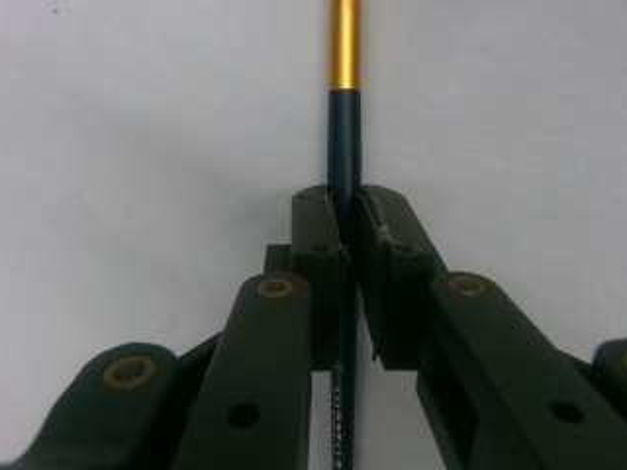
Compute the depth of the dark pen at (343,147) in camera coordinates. around 101 mm
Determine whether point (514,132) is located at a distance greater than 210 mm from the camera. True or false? false
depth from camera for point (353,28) around 101 mm
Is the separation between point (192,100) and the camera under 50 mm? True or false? false
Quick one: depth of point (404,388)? around 114 mm
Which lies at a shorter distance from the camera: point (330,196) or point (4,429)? point (330,196)
